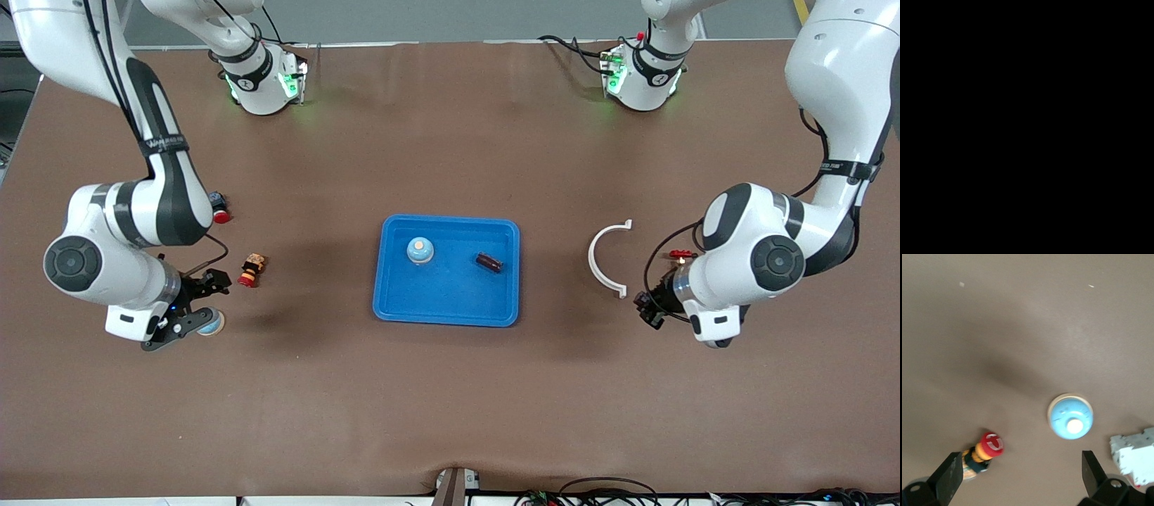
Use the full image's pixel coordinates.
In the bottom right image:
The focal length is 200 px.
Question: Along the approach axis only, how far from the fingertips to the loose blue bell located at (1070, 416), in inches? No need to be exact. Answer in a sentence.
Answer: Counting only the direction the gripper points, the loose blue bell located at (1070, 416) is ahead of the jaw tips by 4 inches.

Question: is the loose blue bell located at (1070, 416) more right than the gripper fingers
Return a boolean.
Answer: True

